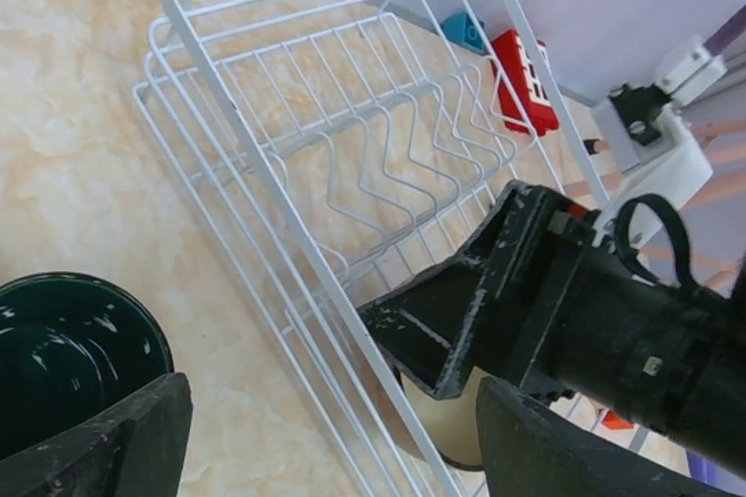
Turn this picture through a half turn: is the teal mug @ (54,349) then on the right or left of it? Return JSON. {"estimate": "right"}
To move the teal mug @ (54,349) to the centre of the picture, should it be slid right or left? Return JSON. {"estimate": "right"}
